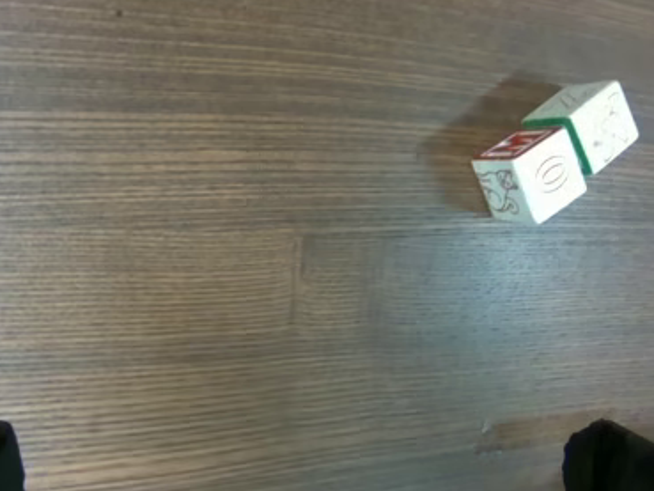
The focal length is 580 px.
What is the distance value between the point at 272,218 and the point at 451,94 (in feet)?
0.316

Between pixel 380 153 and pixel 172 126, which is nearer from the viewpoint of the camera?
pixel 172 126

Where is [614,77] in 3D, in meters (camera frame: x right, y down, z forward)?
(0.141, -0.083, 0.287)

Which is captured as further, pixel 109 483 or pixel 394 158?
pixel 394 158

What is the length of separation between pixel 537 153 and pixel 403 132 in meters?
0.055

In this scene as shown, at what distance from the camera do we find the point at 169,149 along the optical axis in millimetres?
208

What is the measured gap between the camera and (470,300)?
0.269 m

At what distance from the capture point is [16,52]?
0.606 ft

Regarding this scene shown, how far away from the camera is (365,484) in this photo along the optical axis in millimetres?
259

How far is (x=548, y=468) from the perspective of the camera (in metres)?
0.303

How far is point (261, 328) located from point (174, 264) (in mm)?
44

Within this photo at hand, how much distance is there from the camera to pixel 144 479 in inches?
8.62

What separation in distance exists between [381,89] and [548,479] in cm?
21.9

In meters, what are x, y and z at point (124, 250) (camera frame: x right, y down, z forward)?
(-0.073, 0.002, 0.206)

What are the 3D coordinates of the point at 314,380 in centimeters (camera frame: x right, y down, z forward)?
(-0.5, 5.7, 24.2)

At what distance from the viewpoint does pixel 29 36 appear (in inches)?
7.30

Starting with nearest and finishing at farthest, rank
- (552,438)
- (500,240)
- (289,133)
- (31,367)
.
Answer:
(31,367) → (289,133) → (500,240) → (552,438)

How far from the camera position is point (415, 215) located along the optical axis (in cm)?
25.2

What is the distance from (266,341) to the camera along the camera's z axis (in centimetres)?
23.2

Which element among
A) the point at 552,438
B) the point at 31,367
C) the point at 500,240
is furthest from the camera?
the point at 552,438

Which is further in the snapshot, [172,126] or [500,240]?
[500,240]

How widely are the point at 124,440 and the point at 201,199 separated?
9.6 centimetres

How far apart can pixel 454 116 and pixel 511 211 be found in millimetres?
48
